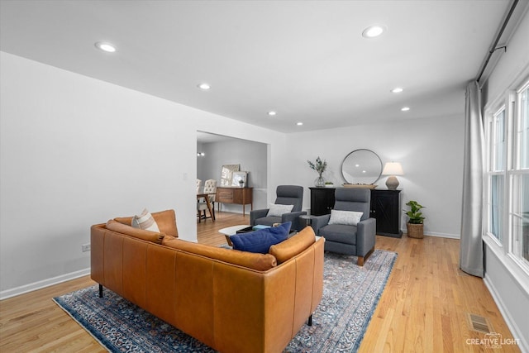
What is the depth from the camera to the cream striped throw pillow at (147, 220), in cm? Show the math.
Edge pixels: (131, 225), (158, 225)
Actual span across the view ≈ 26.4 cm
Span in the image = 158 - 131 = 27 px
Focal length ≈ 250 px
Depth = focal length * actual span / span in the image = 250 * 26.4 / 27 = 244.4 cm
